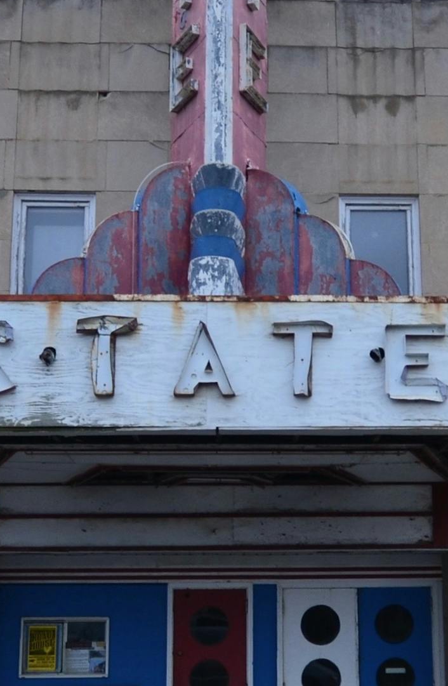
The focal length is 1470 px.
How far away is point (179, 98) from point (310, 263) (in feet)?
6.86

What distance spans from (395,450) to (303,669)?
3124 mm

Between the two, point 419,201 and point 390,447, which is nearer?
point 390,447

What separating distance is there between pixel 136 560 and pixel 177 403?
4.36m

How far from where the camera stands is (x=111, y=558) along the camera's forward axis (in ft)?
48.3

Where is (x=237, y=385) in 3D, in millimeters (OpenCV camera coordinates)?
(94, 307, 10705)

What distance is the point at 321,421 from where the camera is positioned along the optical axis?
1072 centimetres

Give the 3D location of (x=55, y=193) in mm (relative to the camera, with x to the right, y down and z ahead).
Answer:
(-1723, -1530, 14921)

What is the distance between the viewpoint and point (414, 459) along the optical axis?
13.3 m

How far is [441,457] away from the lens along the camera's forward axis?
12.9 m

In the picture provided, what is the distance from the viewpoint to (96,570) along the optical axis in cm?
1474

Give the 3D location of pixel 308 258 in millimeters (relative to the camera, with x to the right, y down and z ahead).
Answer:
(756, -754, 13078)

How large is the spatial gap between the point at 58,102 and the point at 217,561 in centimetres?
496

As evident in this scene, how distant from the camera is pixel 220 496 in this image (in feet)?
47.1

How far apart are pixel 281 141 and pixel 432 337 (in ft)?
15.7

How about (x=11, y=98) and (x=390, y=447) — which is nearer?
(x=390, y=447)

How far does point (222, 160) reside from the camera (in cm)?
1289

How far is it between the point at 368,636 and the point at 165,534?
2.33 meters

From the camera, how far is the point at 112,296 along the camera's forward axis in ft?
34.9

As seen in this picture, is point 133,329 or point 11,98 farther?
point 11,98

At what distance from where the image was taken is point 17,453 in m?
12.7
